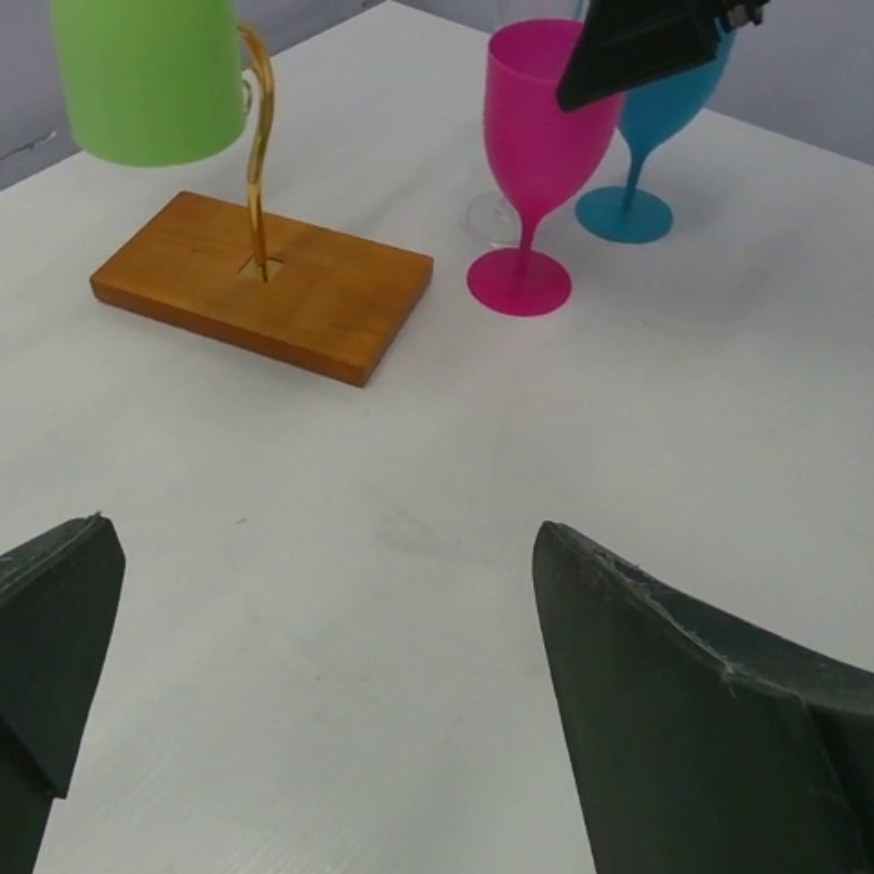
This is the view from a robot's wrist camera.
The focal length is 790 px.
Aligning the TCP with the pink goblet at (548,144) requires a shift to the right.
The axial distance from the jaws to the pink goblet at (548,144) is 33.7 cm.
